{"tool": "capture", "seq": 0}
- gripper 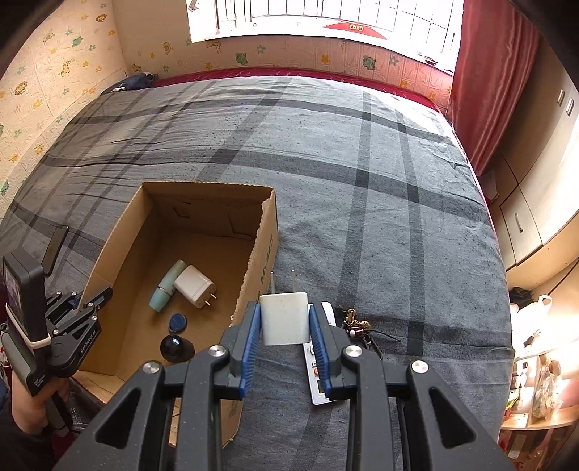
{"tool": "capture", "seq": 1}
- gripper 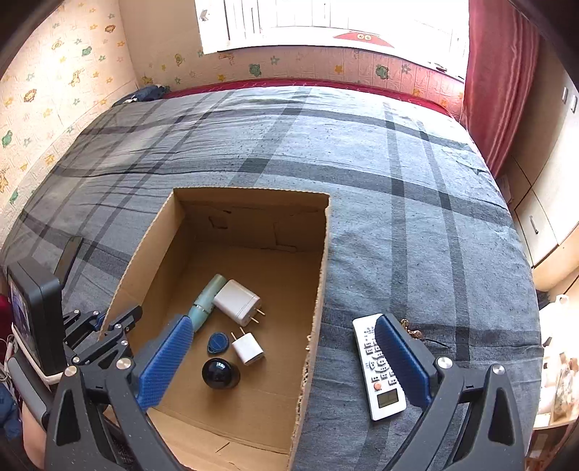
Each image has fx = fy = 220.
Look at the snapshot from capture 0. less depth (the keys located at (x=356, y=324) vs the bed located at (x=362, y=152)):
The keys.
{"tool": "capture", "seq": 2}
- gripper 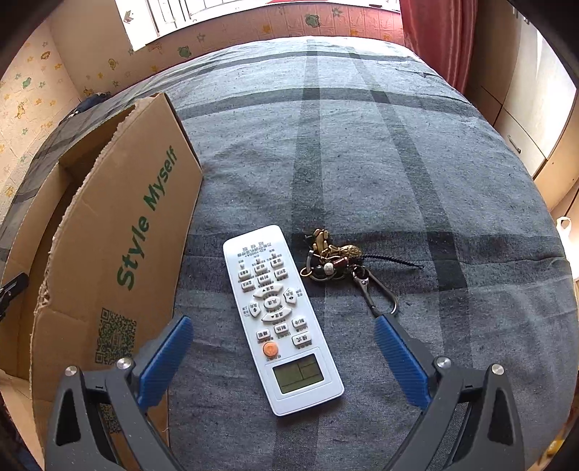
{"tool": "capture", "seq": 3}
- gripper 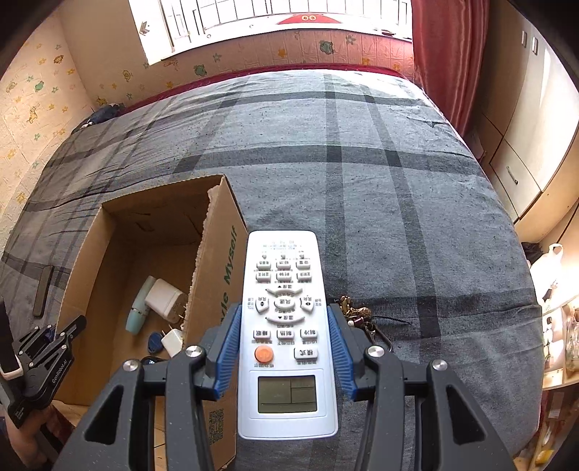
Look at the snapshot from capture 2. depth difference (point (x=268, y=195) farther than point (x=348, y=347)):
6.7 centimeters.
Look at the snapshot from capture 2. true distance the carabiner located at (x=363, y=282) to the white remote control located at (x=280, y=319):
6.4 centimeters.
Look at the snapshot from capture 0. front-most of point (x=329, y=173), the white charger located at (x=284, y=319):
The white charger located at (x=284, y=319).
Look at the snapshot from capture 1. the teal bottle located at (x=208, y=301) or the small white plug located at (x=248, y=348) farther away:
The teal bottle.
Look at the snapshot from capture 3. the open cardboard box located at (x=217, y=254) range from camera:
19.6 centimeters.
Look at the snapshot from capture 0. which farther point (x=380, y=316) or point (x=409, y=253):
Point (x=409, y=253).
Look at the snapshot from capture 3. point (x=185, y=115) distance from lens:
57.2 centimeters.
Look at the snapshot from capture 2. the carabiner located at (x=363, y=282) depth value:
15.2 centimeters.
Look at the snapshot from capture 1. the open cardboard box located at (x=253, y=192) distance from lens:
26.0 centimeters.
